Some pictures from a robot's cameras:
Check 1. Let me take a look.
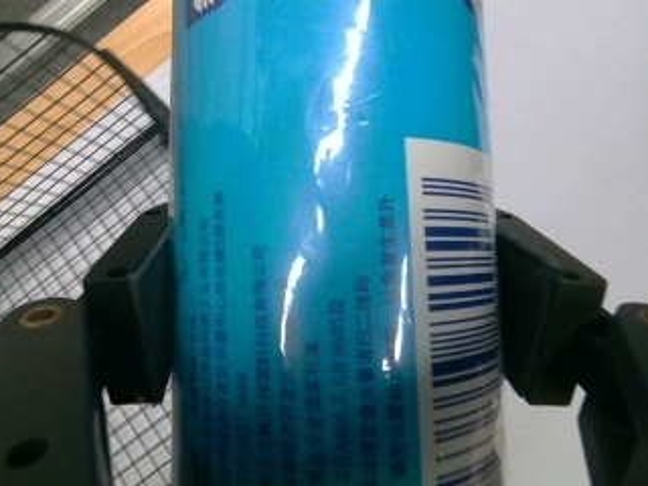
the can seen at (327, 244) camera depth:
6.7 centimetres.
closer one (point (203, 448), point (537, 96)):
Point (203, 448).
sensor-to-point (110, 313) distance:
7.2 centimetres.
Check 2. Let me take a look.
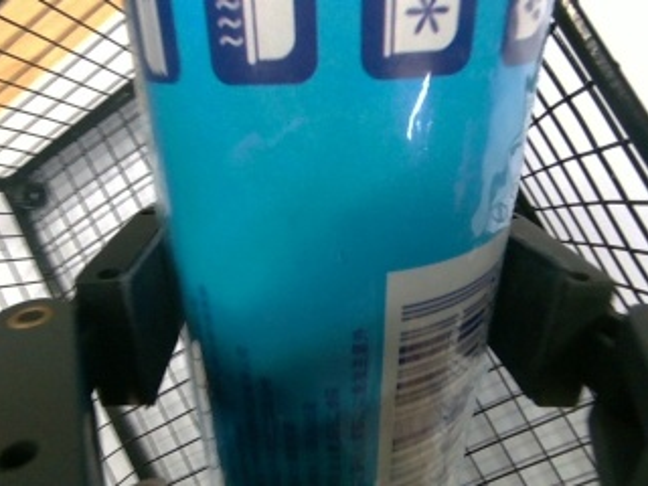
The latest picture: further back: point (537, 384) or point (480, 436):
Point (480, 436).
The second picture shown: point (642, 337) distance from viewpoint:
6.8 centimetres.
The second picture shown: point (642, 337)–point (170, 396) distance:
19.8 centimetres.
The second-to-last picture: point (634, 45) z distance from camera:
30.4 centimetres.
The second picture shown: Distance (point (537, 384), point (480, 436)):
10.7 centimetres.
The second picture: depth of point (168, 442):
20.9 centimetres.
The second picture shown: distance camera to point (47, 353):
6.1 centimetres.
